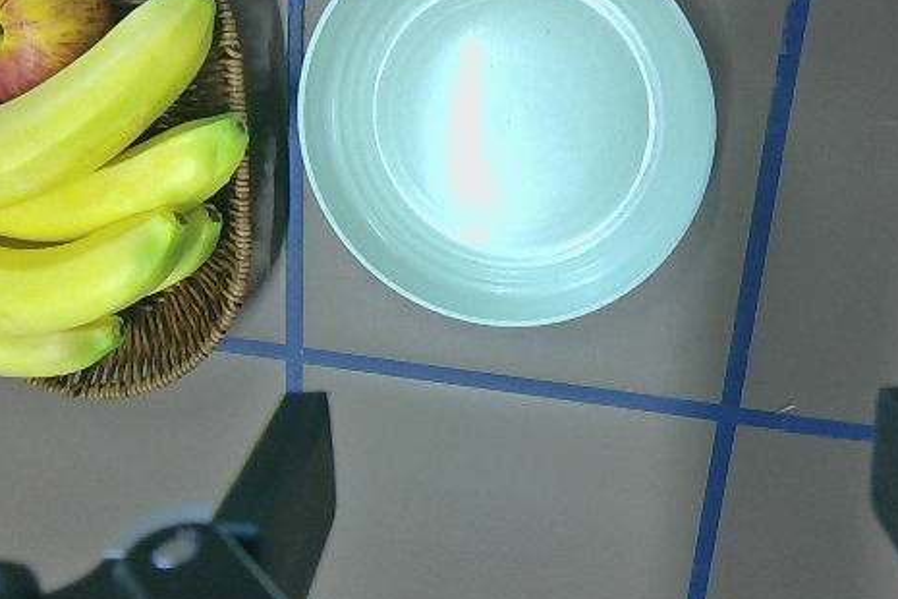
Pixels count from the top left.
**In gripper coordinates, how is the pale mint plate seen at (506, 99) offset from the fingertips?**
left 1.3 inches, up 0.9 inches and forward 11.2 inches

